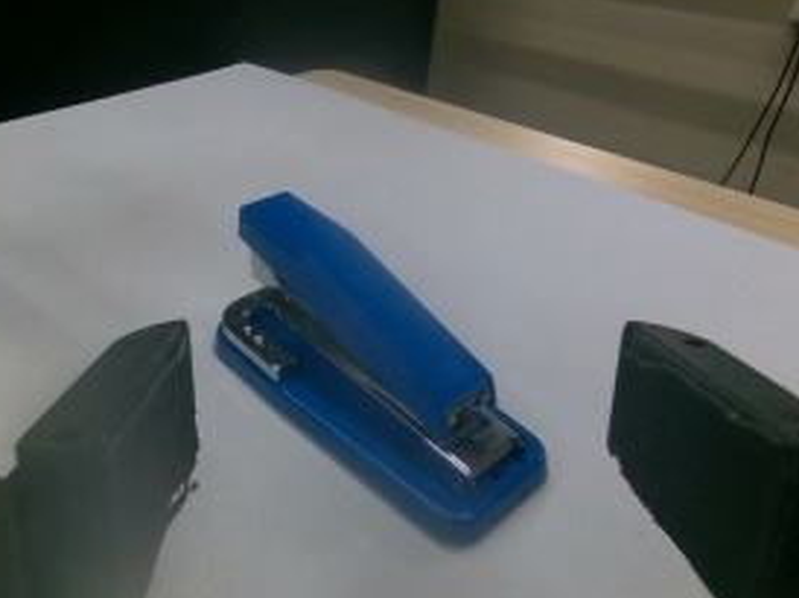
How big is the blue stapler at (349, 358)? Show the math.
True size ≈ 12.5 cm
Opposite edges: (256, 265), (504, 513)
Size in pixels = √((504 − 256)² + (513 − 265)²) = 351 px
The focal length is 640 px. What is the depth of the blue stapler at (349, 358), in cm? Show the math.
Distance from the camera = focal length × true size ÷ size in pixels = 640 × 12.5 ÷ 351 = 22.8 cm
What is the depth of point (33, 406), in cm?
23.2
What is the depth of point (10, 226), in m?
0.347
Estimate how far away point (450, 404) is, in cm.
18.5
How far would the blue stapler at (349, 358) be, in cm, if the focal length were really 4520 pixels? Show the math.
Distance from the camera = focal length × true size ÷ size in pixels = 4520 × 12.5 ÷ 351 = 161.0 cm
